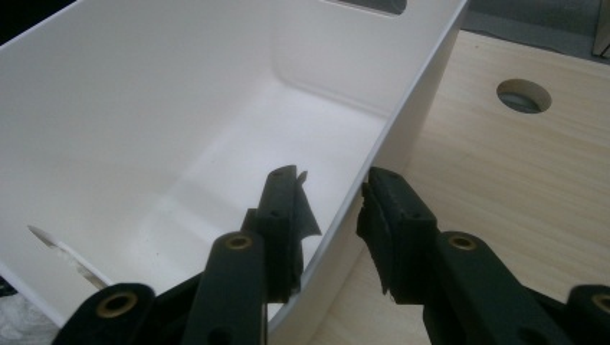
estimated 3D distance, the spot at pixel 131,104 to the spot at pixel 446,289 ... 0.24 m.
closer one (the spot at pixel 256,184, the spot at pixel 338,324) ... The spot at pixel 338,324.
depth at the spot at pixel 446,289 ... 0.06 m.
